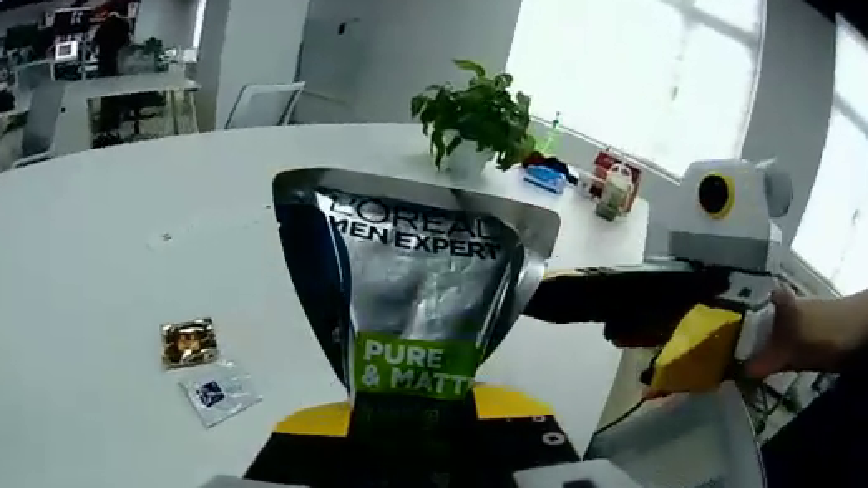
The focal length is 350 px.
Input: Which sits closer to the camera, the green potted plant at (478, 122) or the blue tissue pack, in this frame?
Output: The closer one is the green potted plant.
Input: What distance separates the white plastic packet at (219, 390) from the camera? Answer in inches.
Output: 10.8 inches, roughly.
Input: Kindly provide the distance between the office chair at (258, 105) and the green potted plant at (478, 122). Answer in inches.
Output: 31.5 inches
